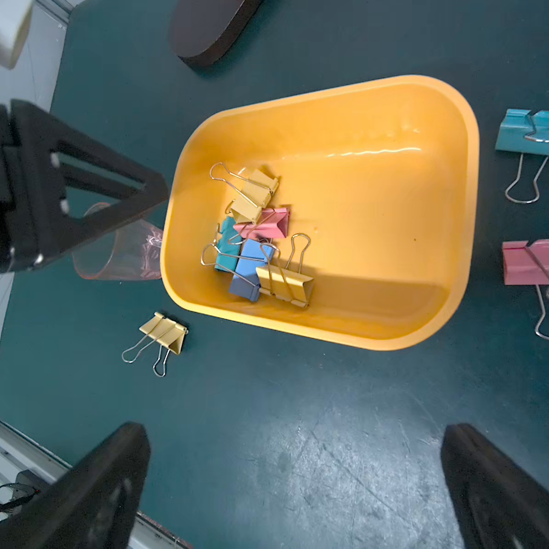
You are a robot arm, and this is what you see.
Turning the photo upside down by flipping it top to bottom, on which side would the yellow binder clip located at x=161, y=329 appear, right or left?
(A) left (B) right
-> (A)
Looking through the wrist camera, on which side of the gripper would you find the yellow binder clip: right or left?
(A) left (B) right
-> (A)
